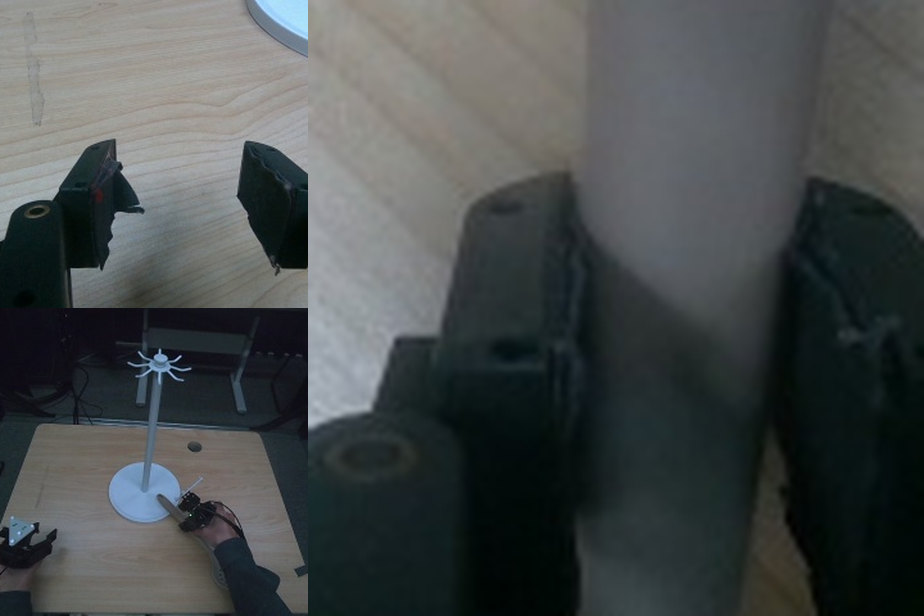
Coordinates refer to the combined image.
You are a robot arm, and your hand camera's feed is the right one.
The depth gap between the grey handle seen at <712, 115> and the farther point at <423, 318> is 38 millimeters.
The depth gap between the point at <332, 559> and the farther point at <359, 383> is 53 millimeters.
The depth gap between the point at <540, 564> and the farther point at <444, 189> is 35 millimeters.
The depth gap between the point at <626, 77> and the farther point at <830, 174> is 37 millimeters.
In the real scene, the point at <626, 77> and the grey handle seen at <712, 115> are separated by 6 millimeters, point to point.
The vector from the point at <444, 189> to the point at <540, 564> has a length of 47 millimeters.
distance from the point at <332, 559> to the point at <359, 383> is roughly 54 millimeters
